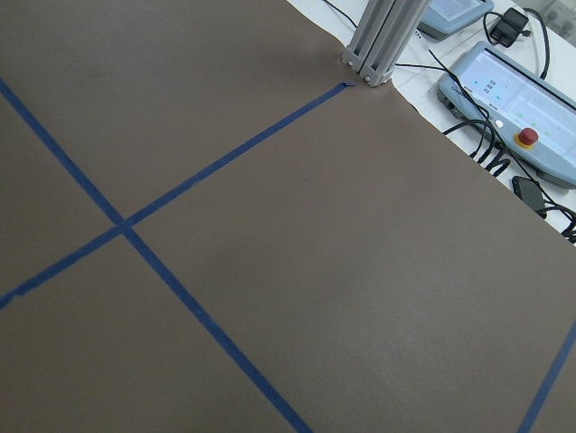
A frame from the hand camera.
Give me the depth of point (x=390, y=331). Approximately 40.7 cm
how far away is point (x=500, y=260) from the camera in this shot Approximately 48.3 cm
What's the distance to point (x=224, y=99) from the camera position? Approximately 50.2 cm
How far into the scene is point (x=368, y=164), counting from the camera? Approximately 50.6 cm
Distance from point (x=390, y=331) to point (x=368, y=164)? Approximately 20.0 cm
